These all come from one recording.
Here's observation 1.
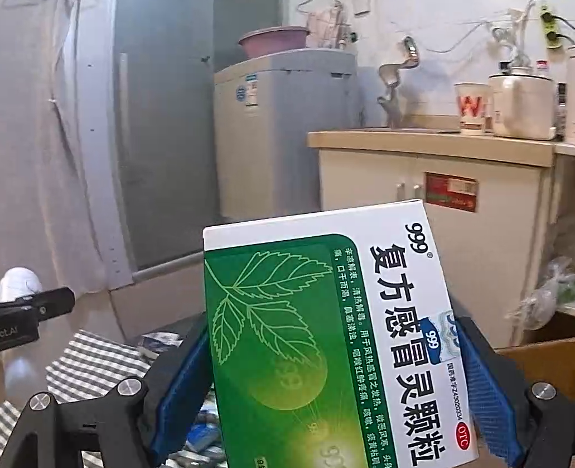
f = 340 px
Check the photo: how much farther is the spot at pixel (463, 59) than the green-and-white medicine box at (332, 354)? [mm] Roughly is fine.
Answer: 886 mm.
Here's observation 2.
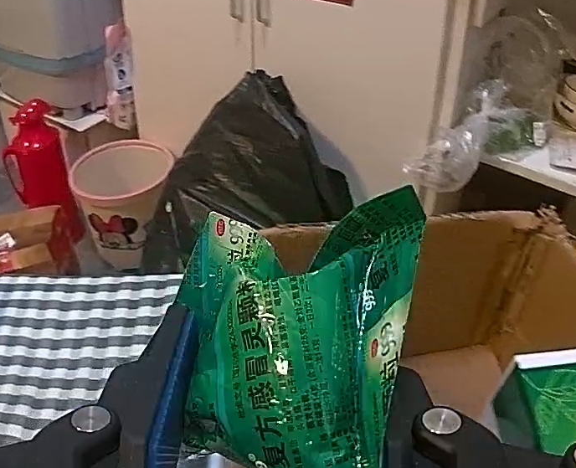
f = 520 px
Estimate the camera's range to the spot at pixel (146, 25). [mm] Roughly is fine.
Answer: 965 mm.
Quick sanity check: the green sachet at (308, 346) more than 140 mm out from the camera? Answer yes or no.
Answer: No.
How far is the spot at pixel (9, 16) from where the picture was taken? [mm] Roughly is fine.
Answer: 1055 mm.
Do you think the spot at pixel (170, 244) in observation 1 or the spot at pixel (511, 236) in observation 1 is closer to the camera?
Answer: The spot at pixel (511, 236) in observation 1.
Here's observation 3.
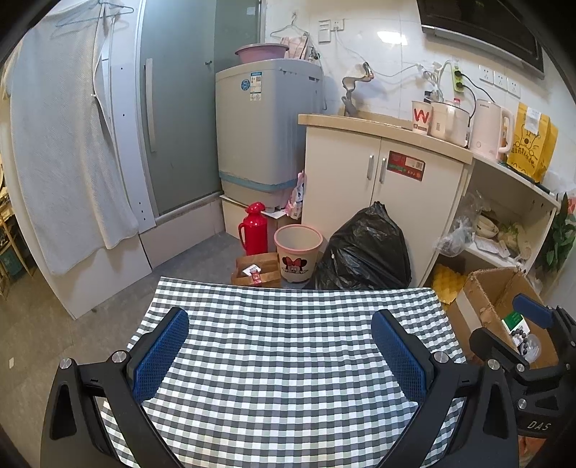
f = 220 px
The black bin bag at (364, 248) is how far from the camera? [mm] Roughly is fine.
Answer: 828 mm.
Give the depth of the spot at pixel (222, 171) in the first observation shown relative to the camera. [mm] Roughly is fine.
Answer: 1432 mm.
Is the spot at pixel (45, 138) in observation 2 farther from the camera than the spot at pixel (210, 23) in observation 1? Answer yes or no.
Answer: No.
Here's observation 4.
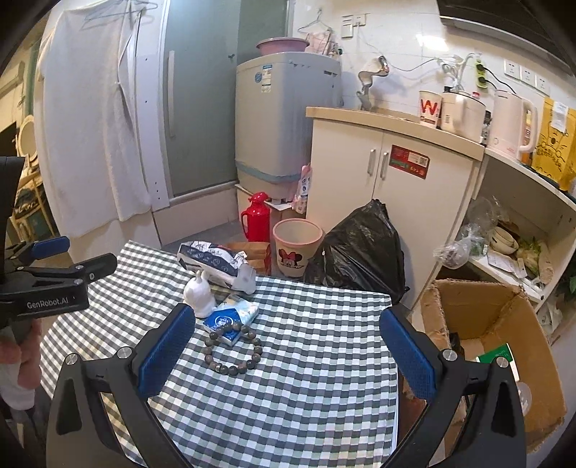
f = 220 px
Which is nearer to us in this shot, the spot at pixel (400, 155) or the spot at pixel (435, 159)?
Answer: The spot at pixel (435, 159).
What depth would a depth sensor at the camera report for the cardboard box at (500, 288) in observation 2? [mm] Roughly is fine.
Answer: 377 mm.
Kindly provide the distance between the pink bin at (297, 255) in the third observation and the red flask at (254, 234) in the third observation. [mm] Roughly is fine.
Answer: 243 mm.
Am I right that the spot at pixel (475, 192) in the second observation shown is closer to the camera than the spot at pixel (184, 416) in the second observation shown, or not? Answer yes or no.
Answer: No.
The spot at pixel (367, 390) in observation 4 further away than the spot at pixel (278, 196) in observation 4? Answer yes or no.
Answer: No.
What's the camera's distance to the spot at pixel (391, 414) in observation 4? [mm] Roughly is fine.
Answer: 177 mm.
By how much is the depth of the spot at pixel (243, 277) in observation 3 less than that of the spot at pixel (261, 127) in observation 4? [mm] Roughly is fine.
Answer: 173 mm.
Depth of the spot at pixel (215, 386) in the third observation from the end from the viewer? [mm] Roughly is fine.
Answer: 97 mm.
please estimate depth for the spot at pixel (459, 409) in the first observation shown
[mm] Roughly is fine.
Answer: 81 mm.
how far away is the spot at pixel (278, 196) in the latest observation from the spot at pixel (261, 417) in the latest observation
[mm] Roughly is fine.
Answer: 1059 mm.
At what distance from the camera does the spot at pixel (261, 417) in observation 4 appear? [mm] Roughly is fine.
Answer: 193 mm.
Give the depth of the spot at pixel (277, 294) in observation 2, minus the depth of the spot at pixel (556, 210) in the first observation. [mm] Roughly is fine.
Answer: -476 mm.
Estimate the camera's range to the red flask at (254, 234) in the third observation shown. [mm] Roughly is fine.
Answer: 1092 mm.
